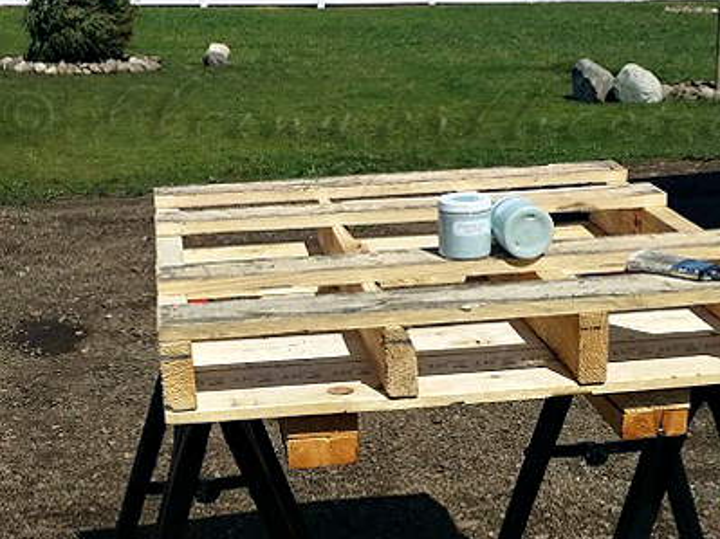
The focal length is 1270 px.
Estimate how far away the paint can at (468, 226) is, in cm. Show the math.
Edges: (466, 192), (466, 260)
Actual size ~ 17.2 cm
Apparent size = 260 - 192 = 68 px
Distance = focal length * actual size / apparent size = 1270 * 17.2 / 68 = 321.2 cm
